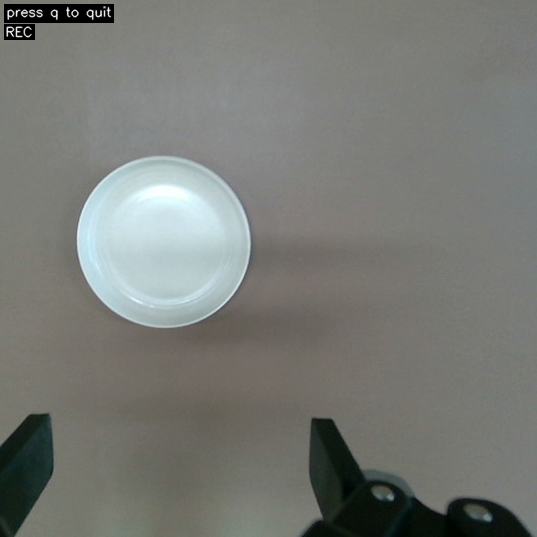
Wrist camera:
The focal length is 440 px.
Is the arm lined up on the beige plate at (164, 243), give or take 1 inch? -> No
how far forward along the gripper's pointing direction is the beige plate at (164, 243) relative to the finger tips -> About 14.5 inches
